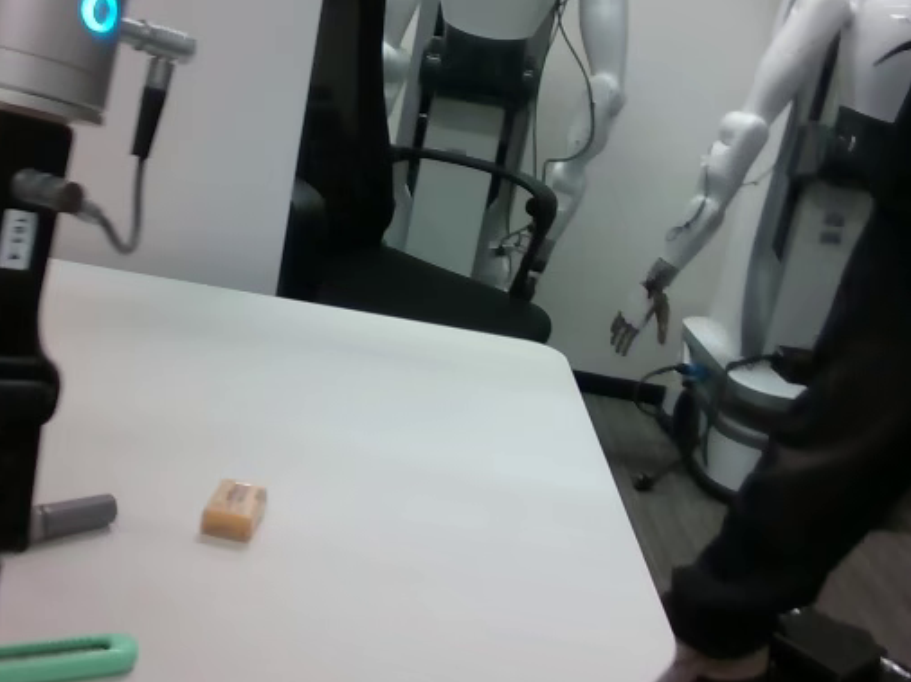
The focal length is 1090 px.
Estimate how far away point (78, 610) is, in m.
0.412
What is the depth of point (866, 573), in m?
2.248
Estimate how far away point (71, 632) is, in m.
0.399
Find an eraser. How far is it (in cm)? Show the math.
Location: (233, 511)
Edge pixels: (208, 505), (261, 516)
Apparent size = √((261 − 208)² + (516 − 505)²) = 54 px
Real size ≈ 2.3 cm
Distance from the camera = focal length × real size / apparent size = 1090 × 2.3 / 54 = 46.4 cm
